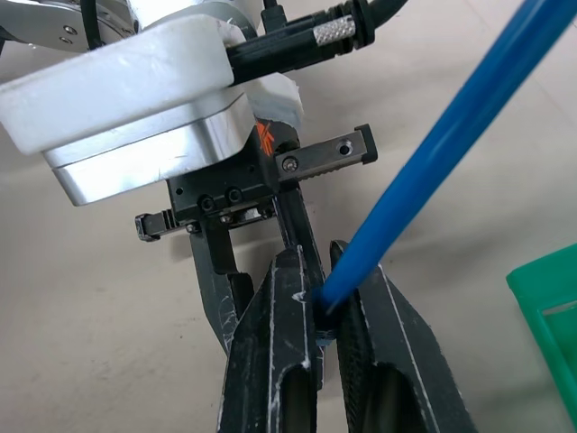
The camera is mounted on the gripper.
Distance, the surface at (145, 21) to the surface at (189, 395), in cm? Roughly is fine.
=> 15cm
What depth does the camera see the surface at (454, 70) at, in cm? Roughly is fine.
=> 20cm
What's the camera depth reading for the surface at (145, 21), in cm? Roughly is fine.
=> 13cm
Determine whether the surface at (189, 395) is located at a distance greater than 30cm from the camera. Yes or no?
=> No
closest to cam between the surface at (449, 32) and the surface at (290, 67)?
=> The surface at (290, 67)
